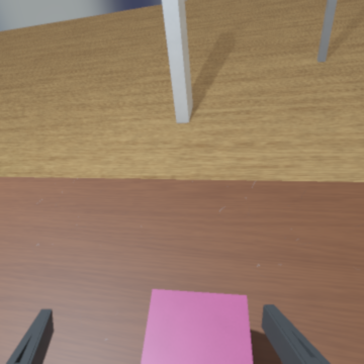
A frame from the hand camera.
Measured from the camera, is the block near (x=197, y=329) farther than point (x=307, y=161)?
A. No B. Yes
A
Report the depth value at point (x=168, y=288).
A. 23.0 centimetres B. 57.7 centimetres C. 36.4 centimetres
A
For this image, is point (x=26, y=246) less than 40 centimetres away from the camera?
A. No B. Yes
B
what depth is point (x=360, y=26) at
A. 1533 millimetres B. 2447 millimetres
B
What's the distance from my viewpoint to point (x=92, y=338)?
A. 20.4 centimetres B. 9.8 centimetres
A
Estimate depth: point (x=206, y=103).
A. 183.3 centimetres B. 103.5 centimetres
A
